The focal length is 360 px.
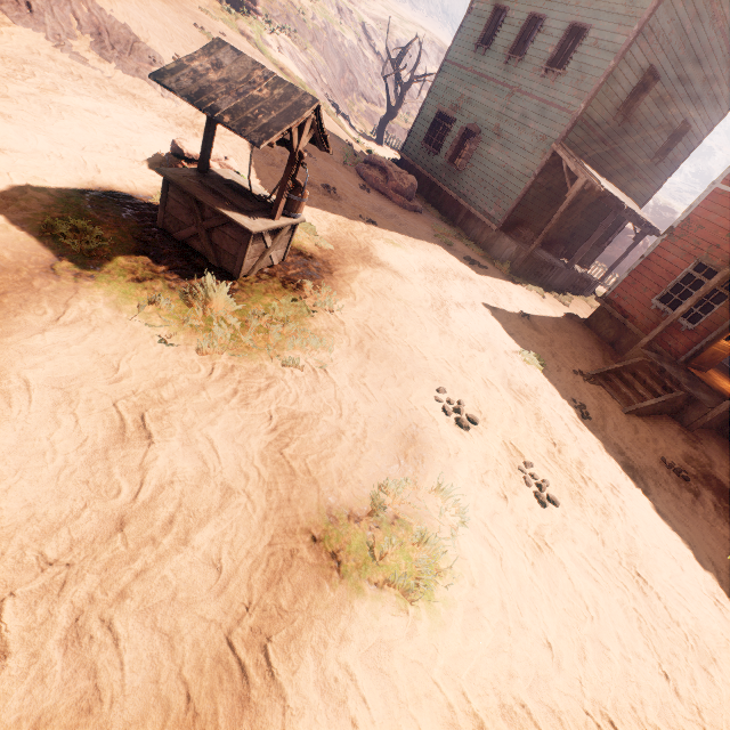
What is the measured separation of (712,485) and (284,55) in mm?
26561

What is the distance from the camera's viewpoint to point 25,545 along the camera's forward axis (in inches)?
83.4

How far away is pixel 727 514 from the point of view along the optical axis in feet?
21.0

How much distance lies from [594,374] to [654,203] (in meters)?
72.9

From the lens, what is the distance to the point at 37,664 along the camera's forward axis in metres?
1.80

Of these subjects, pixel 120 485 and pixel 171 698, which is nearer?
pixel 171 698

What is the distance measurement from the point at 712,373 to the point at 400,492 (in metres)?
13.3

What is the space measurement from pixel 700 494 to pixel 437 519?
6424 millimetres

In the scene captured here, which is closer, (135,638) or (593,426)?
(135,638)

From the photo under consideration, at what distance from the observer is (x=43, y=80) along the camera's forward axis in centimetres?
721

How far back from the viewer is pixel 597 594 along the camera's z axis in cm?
377

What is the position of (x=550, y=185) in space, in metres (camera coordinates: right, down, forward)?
(6.89, -6.68, 13.57)

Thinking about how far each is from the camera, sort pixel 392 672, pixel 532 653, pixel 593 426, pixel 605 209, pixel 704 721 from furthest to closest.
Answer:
pixel 605 209 > pixel 593 426 > pixel 704 721 > pixel 532 653 > pixel 392 672

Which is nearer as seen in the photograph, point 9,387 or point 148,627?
point 148,627

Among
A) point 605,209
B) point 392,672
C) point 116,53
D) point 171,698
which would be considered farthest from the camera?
point 605,209

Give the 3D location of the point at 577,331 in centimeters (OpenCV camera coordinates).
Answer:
(680, -108, 1167)

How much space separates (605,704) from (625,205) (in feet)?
47.1

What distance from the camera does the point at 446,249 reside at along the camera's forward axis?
1212 cm

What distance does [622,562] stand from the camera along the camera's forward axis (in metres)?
4.30

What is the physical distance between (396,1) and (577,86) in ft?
255

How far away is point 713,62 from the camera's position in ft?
41.5

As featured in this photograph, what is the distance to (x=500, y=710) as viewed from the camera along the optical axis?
257cm

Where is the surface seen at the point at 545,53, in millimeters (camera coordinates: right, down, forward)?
(6311, -10891, 12742)
